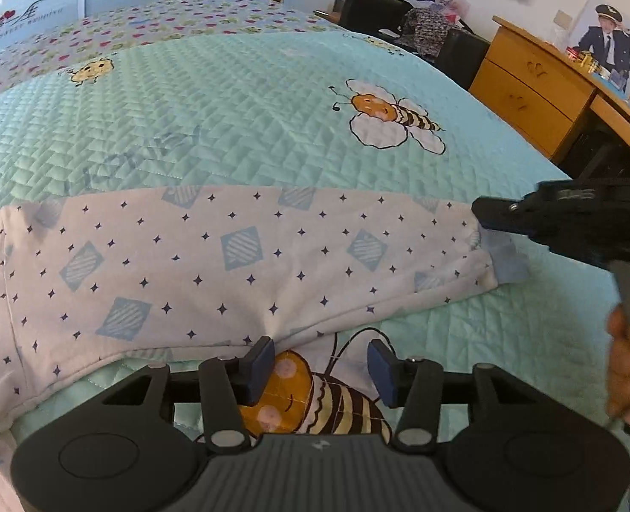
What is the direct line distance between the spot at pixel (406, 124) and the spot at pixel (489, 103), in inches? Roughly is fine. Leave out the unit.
36
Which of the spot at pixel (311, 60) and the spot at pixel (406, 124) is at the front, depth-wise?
spot at pixel (406, 124)
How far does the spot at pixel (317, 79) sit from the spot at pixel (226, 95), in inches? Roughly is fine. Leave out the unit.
5
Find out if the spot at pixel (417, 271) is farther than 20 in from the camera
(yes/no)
no
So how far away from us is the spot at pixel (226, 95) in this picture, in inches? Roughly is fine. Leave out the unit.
12
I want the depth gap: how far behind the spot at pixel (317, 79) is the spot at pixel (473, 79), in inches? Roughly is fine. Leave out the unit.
23
